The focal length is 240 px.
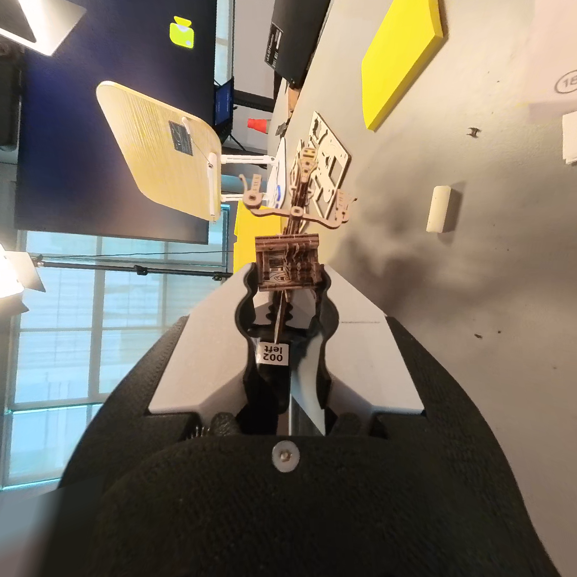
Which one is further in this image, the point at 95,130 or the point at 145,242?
the point at 145,242

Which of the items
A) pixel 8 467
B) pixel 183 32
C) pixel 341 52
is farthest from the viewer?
pixel 8 467

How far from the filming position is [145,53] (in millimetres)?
1436

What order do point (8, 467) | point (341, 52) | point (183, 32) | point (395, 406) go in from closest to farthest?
point (395, 406)
point (341, 52)
point (183, 32)
point (8, 467)

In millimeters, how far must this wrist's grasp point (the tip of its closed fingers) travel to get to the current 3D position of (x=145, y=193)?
748

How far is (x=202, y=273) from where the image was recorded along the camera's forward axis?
3.543 ft

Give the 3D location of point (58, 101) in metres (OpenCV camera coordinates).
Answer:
(-1.257, -1.024, 1.323)

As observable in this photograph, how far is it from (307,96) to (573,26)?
44.0 cm

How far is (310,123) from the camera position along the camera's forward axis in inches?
15.85

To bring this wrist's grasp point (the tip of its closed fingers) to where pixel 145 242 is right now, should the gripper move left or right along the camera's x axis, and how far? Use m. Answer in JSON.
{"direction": "left", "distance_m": 1.643}

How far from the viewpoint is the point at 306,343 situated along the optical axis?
0.393 meters

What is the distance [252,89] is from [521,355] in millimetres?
4051

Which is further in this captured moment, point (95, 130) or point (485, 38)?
point (95, 130)

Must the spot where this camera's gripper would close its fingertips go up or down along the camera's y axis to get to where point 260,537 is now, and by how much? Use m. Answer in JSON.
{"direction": "down", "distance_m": 0.055}

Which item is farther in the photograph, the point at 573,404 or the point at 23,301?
the point at 23,301

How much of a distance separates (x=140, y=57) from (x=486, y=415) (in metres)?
2.169

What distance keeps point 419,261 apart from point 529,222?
0.064 m

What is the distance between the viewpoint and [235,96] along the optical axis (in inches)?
63.78

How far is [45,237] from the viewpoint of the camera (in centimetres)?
253.2

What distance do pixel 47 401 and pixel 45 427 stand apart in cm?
26.0

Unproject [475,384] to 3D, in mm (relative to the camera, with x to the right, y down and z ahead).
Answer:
(102, 53, 132)

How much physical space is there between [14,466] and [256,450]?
394.0 centimetres

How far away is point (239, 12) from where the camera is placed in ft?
10.365

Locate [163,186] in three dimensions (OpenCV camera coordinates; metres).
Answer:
(-0.339, -0.279, 0.659)

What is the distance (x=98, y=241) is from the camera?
8.738 ft

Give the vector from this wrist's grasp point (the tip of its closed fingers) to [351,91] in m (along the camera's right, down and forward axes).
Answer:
(0.071, -0.209, 0.121)

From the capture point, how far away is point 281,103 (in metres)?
0.634
